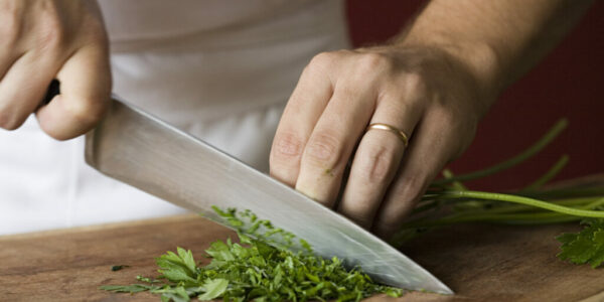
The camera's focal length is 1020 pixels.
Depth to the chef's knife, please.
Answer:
20.8 in
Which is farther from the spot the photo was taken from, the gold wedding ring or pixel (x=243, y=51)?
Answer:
Pixel (x=243, y=51)
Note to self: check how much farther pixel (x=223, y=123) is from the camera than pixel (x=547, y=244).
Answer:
4.6 in
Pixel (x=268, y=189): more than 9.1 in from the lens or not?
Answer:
Yes
